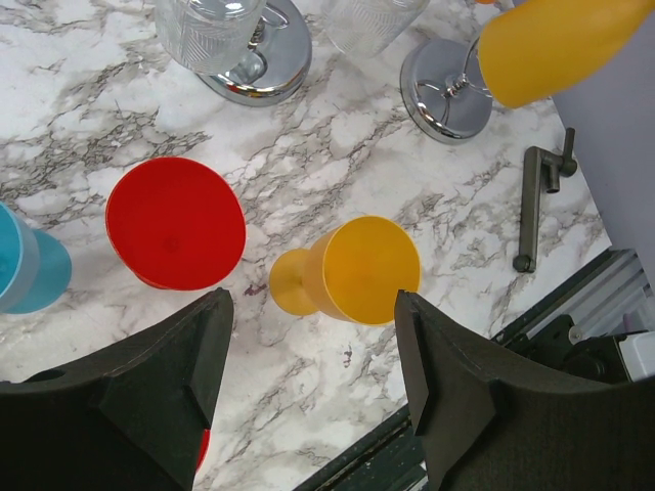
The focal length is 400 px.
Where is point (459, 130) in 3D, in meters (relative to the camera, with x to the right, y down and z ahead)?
(0.174, -0.164, 0.545)

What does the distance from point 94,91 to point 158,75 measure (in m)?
0.063

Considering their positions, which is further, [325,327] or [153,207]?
[325,327]

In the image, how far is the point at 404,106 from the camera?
53.5 cm

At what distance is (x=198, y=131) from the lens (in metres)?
0.423

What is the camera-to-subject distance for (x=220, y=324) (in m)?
0.134

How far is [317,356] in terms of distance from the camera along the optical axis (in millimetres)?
449

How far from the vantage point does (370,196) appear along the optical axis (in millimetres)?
499

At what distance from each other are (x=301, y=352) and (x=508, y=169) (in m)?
0.412

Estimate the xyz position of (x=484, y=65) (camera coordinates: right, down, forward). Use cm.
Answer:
(13.4, -16.1, 34.8)

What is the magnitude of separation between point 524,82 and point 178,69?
340 mm

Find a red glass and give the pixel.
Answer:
(173, 223)

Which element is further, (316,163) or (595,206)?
(595,206)

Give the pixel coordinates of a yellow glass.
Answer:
(363, 268)

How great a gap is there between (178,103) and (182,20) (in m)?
0.177

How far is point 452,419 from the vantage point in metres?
0.084

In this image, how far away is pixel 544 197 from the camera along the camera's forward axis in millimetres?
626

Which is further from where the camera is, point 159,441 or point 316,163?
point 316,163

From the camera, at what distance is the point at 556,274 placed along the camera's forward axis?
618 millimetres
